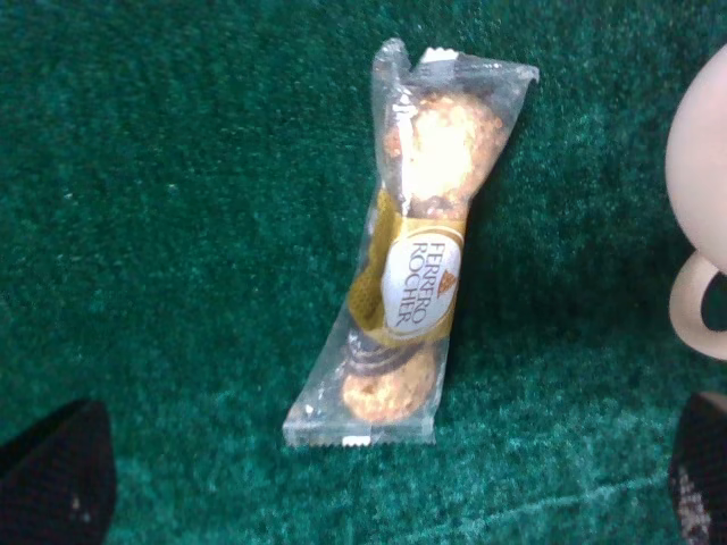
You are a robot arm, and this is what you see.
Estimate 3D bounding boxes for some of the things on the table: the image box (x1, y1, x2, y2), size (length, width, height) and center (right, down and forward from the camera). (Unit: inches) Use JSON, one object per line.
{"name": "Ferrero Rocher chocolate pack", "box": [283, 39, 540, 446], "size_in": [5.3, 2.0, 1.6], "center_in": [0.5, -0.1, 8.8]}

